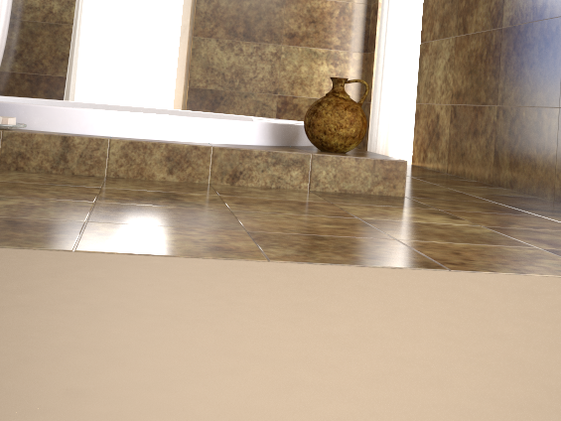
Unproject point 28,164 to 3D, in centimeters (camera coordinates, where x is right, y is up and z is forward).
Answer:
(-80, 15, 276)

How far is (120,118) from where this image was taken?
9.54 feet

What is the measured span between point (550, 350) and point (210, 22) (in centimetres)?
511

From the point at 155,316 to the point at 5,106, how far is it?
2023 mm

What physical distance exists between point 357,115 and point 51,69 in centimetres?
338

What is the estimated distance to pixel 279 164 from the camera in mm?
2885

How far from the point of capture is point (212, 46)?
19.5 feet

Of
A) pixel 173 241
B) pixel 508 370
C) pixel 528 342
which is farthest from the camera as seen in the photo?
pixel 173 241

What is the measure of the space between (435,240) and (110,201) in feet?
2.65

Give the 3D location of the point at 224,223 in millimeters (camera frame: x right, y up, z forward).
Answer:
(-124, -26, 1955)

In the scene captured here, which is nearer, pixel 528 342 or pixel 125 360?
pixel 125 360

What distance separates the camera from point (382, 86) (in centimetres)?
551

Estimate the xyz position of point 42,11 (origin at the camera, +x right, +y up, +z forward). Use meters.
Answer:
(-1.63, 1.34, 5.74)

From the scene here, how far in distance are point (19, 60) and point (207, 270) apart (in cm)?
477

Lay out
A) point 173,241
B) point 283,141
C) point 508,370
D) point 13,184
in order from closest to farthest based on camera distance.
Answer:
point 508,370
point 173,241
point 13,184
point 283,141

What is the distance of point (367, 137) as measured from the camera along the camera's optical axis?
6022 mm

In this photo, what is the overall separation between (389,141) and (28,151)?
2979mm

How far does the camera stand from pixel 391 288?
1.40 meters

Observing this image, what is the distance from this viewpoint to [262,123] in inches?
125

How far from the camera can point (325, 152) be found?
10.0ft

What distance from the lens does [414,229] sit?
212 centimetres

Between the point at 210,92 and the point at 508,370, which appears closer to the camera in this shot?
the point at 508,370

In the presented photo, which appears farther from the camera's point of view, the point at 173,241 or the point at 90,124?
the point at 90,124
